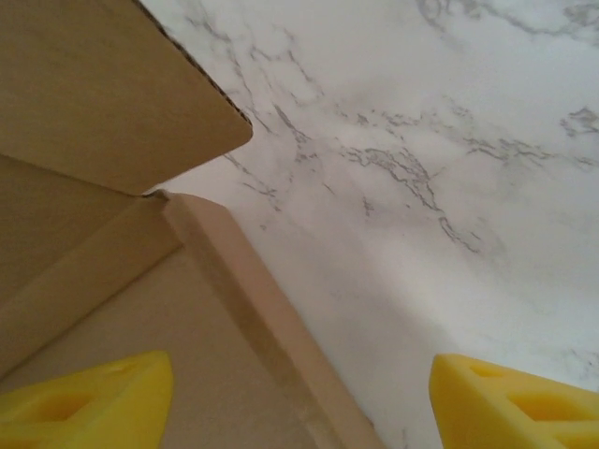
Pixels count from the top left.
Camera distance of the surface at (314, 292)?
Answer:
Around 155 mm.
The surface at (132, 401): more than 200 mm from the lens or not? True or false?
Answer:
false
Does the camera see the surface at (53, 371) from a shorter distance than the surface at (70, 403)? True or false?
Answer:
false
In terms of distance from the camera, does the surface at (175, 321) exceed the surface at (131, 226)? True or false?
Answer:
true
